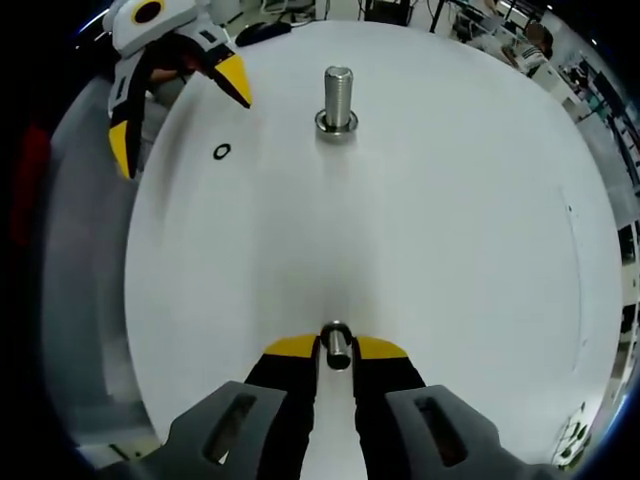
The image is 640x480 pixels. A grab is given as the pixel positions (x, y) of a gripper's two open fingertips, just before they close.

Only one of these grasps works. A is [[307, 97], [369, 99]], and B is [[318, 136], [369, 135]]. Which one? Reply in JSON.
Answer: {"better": "A", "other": "misses"}

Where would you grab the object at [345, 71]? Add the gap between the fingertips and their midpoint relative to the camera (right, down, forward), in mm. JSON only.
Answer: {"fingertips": [[315, 104], [359, 102]], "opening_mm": 33, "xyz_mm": [8, -106, 134]}

